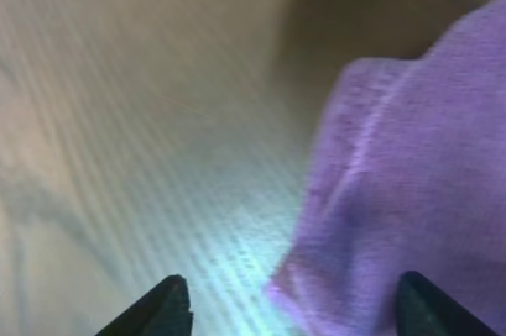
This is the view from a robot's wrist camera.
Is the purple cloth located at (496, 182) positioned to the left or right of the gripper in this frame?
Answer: right
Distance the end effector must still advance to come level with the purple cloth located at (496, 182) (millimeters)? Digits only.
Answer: 16
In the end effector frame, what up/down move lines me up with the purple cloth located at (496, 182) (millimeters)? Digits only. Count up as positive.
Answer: 25
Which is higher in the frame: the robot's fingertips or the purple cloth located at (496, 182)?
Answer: the purple cloth located at (496, 182)
